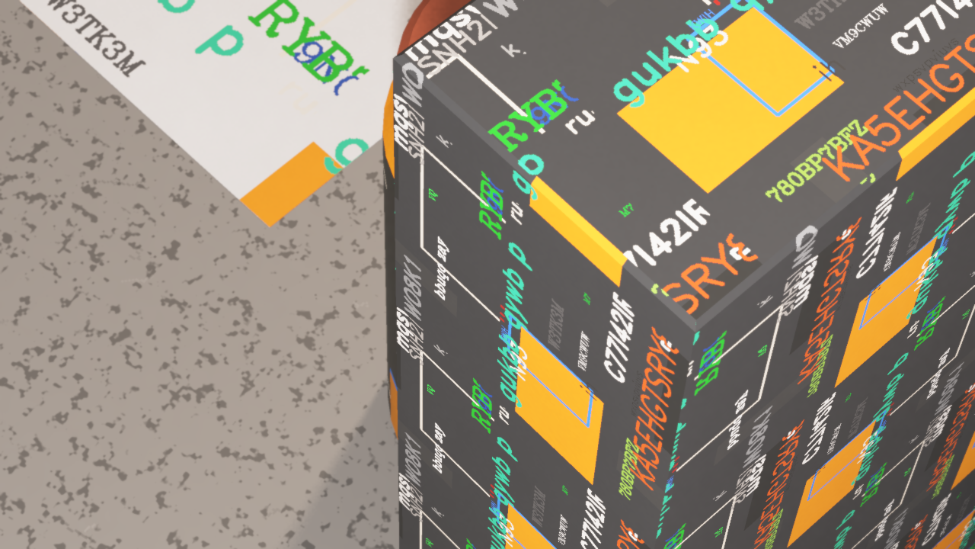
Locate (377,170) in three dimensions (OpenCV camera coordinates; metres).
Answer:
(-0.027, -0.025, 0.619)

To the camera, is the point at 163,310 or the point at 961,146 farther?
the point at 163,310

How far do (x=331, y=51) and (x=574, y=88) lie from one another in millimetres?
345

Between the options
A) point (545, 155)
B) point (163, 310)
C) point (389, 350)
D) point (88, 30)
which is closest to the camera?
point (545, 155)

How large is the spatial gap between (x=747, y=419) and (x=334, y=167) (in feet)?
1.02

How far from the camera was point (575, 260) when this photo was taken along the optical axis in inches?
11.56

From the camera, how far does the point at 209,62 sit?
63.4cm

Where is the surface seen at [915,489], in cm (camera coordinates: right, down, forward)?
(7.1, 3.6, 42.4)

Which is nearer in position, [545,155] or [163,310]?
[545,155]

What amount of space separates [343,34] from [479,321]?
0.32m

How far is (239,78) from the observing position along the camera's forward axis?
2.072 ft

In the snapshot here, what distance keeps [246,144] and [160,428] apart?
79mm

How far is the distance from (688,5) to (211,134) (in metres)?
0.33

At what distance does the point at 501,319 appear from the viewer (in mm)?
322

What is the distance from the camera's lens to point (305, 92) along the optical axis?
0.63 meters

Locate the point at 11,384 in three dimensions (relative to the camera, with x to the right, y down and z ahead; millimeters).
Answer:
(-109, 25, 587)

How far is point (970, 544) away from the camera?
498mm

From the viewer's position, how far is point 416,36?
0.47 meters

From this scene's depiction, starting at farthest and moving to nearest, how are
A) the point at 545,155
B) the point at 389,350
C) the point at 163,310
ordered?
the point at 163,310
the point at 389,350
the point at 545,155

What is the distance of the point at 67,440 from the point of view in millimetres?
580

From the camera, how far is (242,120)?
2.051ft

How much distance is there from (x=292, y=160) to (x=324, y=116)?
0.01m

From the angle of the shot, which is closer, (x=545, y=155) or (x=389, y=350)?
(x=545, y=155)
